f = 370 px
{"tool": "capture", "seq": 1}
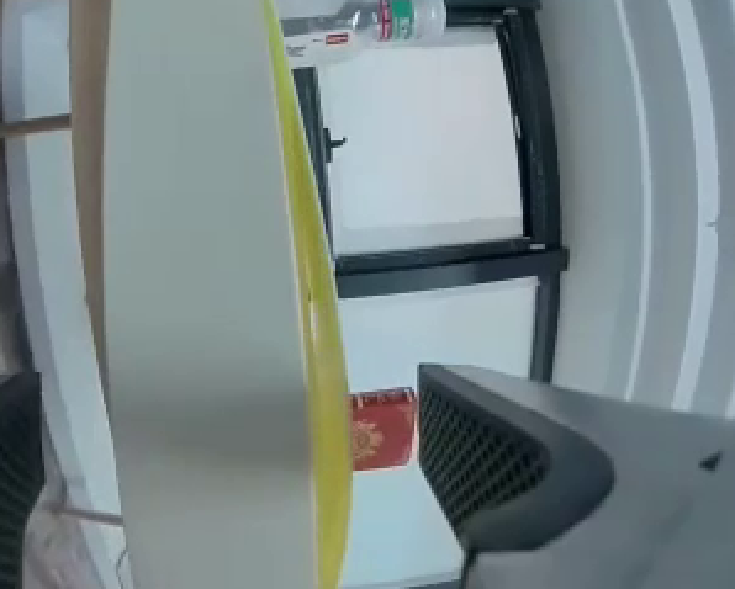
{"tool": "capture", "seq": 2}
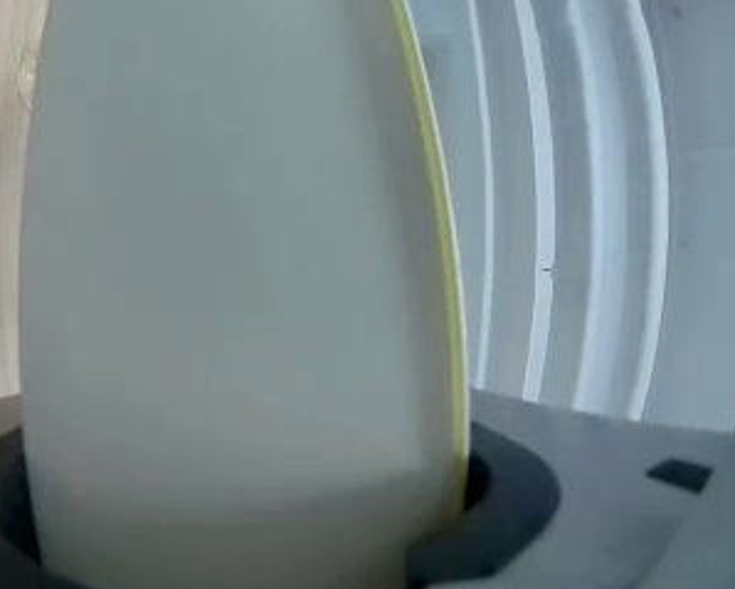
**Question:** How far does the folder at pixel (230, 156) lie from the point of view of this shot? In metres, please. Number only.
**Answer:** 0.06

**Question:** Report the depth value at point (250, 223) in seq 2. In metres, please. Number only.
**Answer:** 0.06

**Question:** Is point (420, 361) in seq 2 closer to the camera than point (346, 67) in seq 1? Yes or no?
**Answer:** Yes.

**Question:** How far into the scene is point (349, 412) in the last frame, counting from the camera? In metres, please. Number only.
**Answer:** 0.08

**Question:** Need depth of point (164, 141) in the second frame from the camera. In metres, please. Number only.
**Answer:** 0.06

